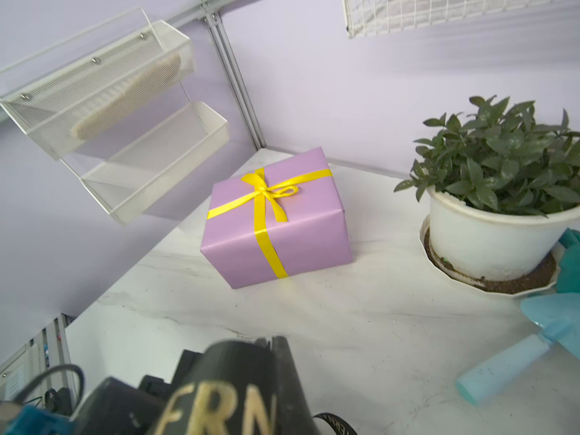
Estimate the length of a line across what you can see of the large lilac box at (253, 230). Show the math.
Physical size ≈ 23.3 cm
Edge pixels: (200, 249), (340, 202)
Size in the image = sqrt((340 - 200)^2 + (249 - 202)^2) = 148 px
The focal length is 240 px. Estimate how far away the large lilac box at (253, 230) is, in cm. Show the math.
Depth = focal length * physical size / size in the image = 240 * 23.3 / 148 = 37.8 cm
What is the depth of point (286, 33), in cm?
53.8
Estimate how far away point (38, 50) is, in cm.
45.6
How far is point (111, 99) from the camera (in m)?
0.43
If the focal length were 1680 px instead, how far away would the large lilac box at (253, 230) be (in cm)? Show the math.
Depth = focal length * physical size / size in the image = 1680 * 23.3 / 148 = 264.5 cm
